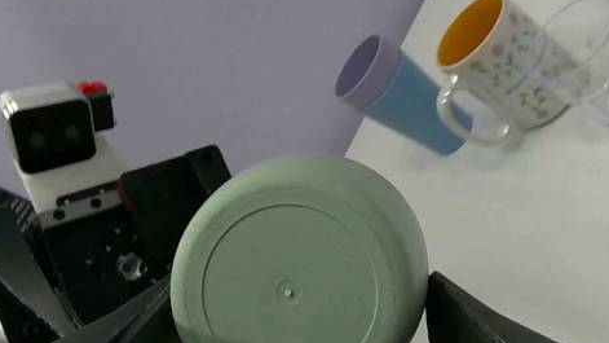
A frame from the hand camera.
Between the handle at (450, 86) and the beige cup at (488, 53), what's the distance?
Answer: 47 mm.
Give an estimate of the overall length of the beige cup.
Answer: 130 mm.
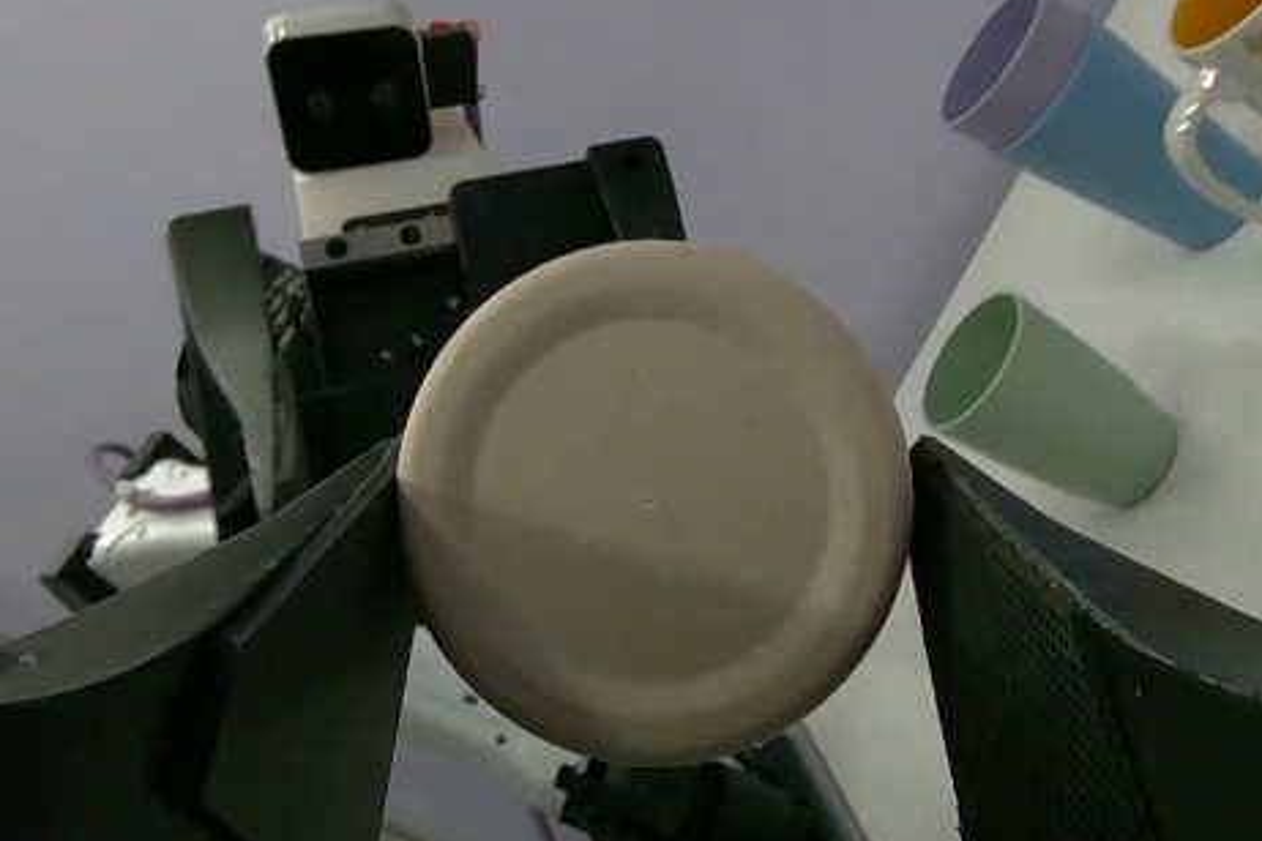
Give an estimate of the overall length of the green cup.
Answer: 119 mm.
